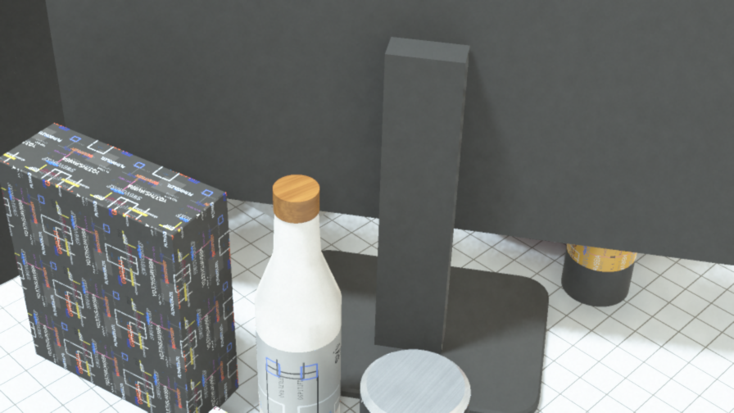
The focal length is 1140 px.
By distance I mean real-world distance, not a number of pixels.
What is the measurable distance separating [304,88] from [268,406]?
0.232m

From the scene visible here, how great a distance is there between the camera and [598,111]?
2.626 ft

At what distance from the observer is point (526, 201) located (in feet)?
2.811

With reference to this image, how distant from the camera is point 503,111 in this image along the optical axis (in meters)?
0.815

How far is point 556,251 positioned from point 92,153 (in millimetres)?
446

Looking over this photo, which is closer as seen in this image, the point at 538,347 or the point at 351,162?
the point at 351,162

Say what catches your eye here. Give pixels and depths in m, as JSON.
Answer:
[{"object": "bottle", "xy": [298, 310], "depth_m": 0.760}, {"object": "monitor", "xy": [431, 142], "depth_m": 0.810}, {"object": "box", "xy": [123, 270], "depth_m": 0.802}]

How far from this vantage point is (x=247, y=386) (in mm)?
909

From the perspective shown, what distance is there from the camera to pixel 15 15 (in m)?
2.825

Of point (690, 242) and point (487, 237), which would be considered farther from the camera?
point (487, 237)

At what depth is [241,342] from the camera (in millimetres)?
949

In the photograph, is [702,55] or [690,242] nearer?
[702,55]

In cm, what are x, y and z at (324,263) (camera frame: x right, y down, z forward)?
(-2.8, 3.8, 76.7)

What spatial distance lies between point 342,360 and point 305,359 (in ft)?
0.467

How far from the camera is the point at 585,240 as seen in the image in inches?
34.16

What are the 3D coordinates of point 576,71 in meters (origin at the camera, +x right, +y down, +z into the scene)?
(0.144, -0.093, 0.785)

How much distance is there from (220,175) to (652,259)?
41.3 cm

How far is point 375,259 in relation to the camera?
1024 millimetres
